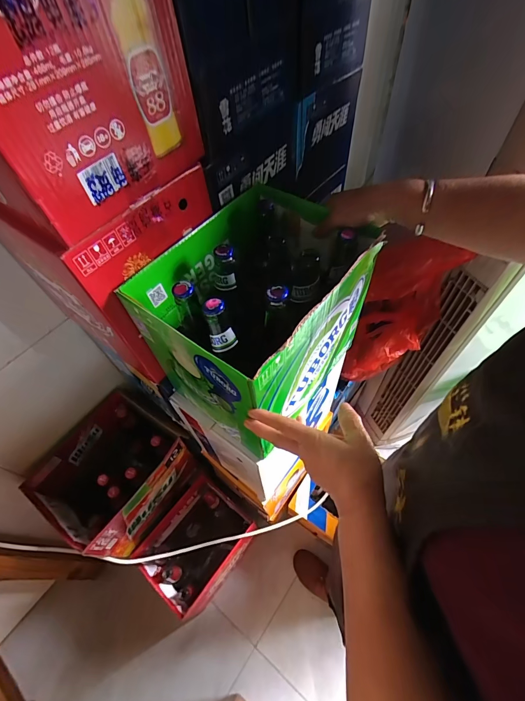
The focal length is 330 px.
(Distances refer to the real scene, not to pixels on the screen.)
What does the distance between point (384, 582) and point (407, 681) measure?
54 millimetres

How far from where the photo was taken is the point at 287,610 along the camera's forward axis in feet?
3.236

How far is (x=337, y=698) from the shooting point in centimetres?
86.7

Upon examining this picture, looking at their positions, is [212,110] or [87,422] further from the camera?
[87,422]

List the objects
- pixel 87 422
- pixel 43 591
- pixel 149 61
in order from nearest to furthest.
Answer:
pixel 149 61 → pixel 87 422 → pixel 43 591

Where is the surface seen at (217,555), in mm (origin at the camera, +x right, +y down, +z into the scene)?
(-146, 670, 1073)

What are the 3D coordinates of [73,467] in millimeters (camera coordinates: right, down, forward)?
(-479, 296, 830)

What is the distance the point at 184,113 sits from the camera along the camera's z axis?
36.3 cm

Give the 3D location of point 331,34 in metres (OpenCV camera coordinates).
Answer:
(0.103, -0.467, 0.486)

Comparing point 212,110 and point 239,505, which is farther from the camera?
point 239,505

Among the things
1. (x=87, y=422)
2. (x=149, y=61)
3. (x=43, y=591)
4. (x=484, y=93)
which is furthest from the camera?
(x=43, y=591)

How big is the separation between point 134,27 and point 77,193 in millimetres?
149

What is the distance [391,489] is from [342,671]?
938mm

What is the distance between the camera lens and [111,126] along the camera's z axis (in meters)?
0.311

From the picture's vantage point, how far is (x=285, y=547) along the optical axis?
1.080 m

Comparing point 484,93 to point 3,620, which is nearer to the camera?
point 484,93

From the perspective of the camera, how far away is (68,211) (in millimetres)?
316

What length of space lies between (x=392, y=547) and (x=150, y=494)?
0.675 meters

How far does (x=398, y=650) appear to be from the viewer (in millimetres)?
225

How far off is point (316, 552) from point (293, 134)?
1151mm

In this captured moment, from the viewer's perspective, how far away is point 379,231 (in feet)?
1.463

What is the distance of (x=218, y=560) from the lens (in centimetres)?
106.6

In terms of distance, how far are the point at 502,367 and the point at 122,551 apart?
3.003ft
